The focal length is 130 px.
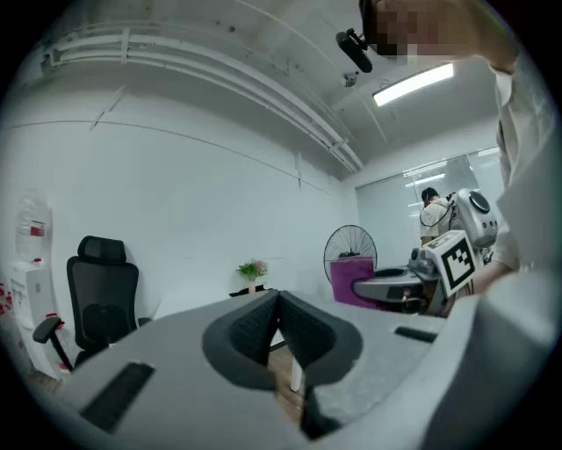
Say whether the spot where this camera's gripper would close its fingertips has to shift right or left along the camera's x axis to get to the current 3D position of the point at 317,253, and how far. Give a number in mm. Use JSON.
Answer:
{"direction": "right", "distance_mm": 519}

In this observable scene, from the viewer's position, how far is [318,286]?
1796 millimetres

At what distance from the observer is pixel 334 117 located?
193.1 centimetres

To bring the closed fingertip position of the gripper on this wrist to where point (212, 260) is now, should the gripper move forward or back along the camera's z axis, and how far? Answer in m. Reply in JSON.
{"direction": "forward", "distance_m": 0.902}

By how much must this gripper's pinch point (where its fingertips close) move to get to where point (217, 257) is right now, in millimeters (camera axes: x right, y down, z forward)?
(-551, 222, 934)

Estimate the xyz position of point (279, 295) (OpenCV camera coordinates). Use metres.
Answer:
(-0.001, 0.058, 0.100)

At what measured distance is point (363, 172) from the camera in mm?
2476

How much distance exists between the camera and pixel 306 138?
2.320 metres

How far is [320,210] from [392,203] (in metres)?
1.415

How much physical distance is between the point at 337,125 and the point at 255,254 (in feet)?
8.927

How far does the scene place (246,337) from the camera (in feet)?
0.210

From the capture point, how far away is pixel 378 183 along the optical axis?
2247 mm

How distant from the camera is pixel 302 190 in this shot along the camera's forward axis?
1908mm

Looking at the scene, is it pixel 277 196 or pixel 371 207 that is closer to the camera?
pixel 277 196

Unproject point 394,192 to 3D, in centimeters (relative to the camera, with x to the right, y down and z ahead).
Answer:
(210.5, -60.7, 198.8)

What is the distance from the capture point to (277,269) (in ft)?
4.619

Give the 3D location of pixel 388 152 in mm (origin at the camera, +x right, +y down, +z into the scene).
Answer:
(2187, -1476, 2072)

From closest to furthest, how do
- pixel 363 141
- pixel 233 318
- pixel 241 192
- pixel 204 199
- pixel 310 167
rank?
pixel 233 318
pixel 204 199
pixel 241 192
pixel 310 167
pixel 363 141

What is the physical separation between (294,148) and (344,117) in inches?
61.93

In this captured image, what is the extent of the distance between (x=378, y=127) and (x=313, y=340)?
2.952 metres

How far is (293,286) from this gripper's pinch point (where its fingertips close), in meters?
1.572

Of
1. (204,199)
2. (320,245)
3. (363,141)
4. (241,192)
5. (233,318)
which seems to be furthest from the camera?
(363,141)

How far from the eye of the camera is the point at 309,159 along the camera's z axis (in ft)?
7.245

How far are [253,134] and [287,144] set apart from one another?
2.012 feet

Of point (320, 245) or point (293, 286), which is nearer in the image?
point (293, 286)

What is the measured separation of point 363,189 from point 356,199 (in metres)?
0.264

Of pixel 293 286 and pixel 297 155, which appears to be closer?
pixel 293 286
